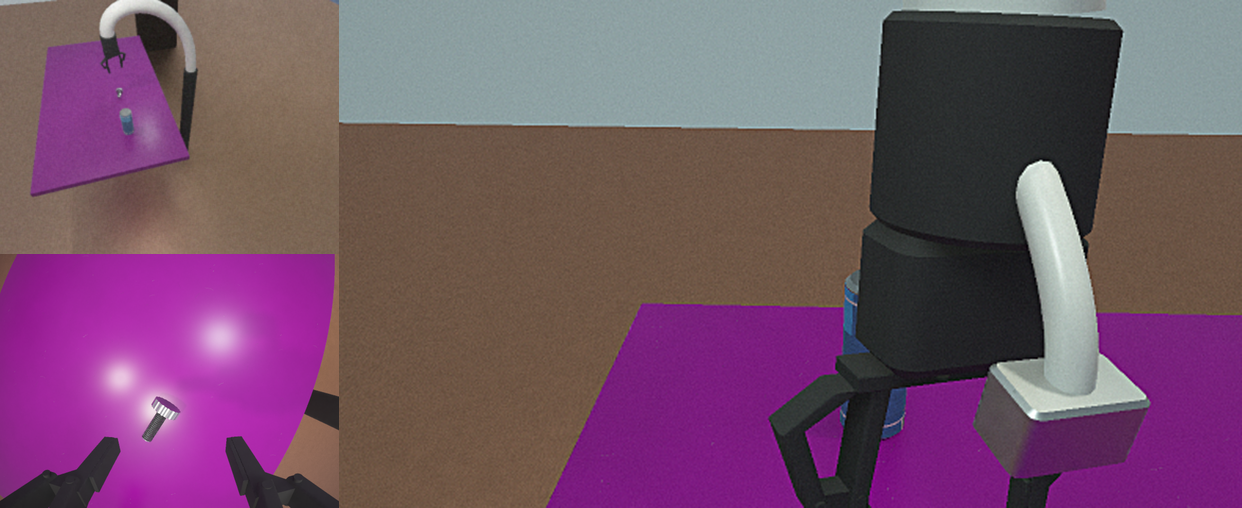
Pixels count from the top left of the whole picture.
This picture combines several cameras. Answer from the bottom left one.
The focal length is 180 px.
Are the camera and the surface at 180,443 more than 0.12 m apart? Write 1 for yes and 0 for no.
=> 1
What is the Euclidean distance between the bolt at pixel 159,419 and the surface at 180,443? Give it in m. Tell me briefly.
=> Just about 0.06 m.
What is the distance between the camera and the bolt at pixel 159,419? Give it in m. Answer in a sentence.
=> Its depth is about 0.23 m.
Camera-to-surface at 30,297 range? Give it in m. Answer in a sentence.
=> I'd estimate 0.23 m.
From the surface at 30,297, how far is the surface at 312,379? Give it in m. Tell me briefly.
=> Around 0.53 m, point to point.
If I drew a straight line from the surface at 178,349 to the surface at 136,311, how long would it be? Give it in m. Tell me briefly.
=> Approximately 0.08 m.
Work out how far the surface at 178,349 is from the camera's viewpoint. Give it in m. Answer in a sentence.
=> I'd estimate 0.24 m.
